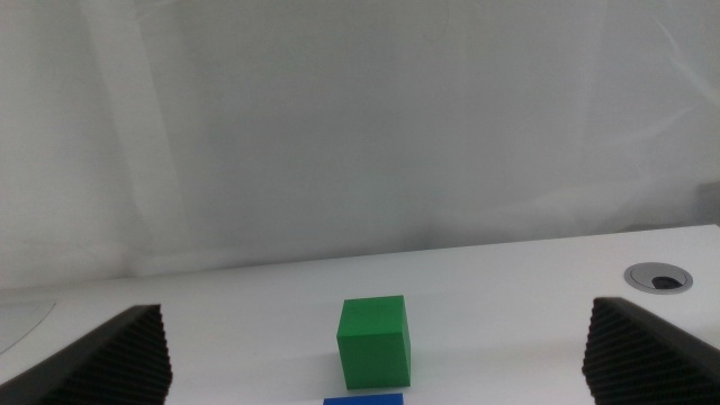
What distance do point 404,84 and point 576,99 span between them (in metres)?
0.187

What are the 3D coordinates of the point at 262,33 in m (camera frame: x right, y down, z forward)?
(-0.092, -0.176, 0.523)

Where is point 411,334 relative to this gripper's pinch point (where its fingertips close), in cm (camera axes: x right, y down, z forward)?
(4.5, 8.3, 33.4)

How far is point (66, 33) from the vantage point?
52.6 centimetres

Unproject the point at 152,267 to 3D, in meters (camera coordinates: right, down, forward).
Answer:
(-0.252, 0.078, 0.643)

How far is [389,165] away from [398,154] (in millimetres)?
17

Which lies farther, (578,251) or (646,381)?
(578,251)

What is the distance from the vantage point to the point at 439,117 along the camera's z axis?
1.827 feet

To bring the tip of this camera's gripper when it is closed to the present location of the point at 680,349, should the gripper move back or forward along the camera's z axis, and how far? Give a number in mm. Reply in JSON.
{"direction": "back", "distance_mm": 30}

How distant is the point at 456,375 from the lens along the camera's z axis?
39.5 cm

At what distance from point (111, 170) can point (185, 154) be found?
91 mm

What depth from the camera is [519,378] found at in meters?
0.383

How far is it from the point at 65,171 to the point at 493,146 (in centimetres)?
49.4

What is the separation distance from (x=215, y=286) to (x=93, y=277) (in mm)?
180

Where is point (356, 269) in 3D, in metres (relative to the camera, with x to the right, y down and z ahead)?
(0.004, 0.074, 0.581)

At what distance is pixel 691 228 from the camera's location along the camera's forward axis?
0.566m

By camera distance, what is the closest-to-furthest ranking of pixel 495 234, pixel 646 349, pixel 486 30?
pixel 646 349 → pixel 486 30 → pixel 495 234

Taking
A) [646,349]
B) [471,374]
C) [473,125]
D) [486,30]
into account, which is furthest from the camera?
[473,125]

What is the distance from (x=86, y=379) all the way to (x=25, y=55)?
0.572m

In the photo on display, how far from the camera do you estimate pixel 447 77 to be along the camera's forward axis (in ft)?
1.768

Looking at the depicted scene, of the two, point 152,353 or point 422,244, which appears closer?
point 152,353

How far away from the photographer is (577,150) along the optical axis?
1.882 feet

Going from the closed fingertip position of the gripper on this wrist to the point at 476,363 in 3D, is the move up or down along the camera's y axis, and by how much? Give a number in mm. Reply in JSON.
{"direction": "down", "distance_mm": 94}

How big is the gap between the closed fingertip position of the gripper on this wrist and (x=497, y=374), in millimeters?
306

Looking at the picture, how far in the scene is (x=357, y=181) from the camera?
1.927ft

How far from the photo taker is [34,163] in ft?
1.956
